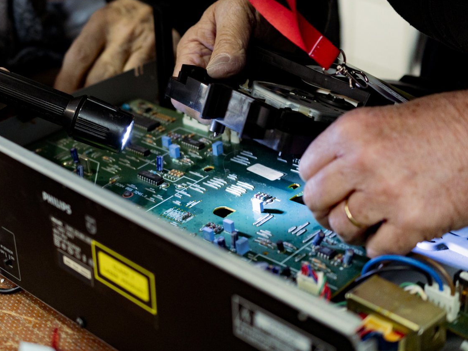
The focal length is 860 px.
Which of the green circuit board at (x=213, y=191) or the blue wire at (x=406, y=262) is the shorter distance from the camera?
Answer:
The blue wire
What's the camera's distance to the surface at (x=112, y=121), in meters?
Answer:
Around 0.58 m
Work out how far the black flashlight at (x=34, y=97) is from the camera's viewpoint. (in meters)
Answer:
Around 0.61 m
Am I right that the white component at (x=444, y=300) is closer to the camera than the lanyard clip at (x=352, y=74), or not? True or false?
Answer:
True
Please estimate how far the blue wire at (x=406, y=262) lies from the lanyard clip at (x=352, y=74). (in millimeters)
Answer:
Around 162 mm
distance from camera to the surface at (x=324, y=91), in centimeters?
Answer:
Around 64 cm
